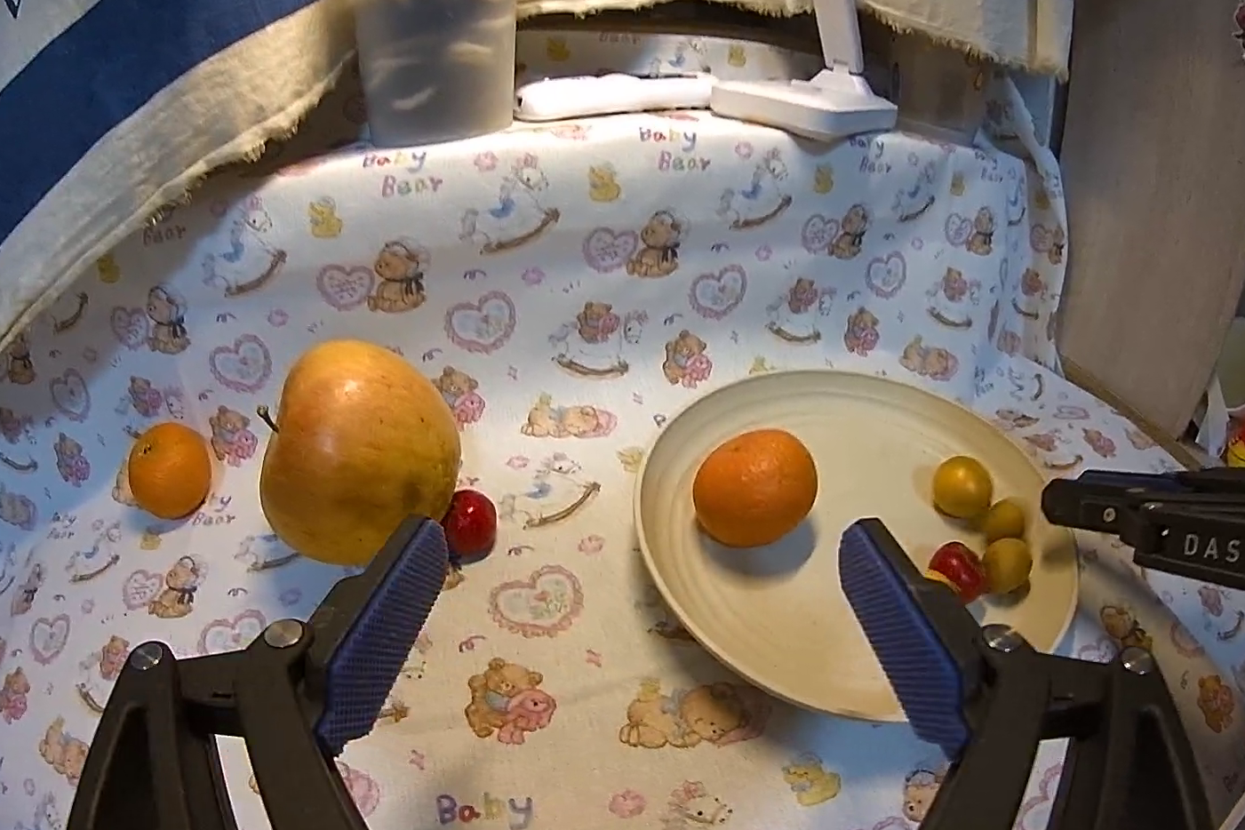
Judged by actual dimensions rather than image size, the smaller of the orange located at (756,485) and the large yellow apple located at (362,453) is the orange.
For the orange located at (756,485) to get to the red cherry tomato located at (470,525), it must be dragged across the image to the left.
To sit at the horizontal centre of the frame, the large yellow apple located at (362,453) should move right.
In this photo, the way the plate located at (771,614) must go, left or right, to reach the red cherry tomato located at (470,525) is left.
